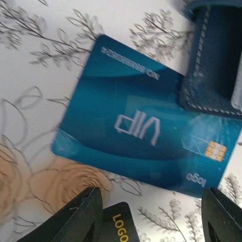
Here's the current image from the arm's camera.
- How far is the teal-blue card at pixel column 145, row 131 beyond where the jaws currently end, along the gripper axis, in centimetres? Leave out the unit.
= 1.7
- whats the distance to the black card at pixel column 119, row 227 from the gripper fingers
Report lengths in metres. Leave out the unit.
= 0.023
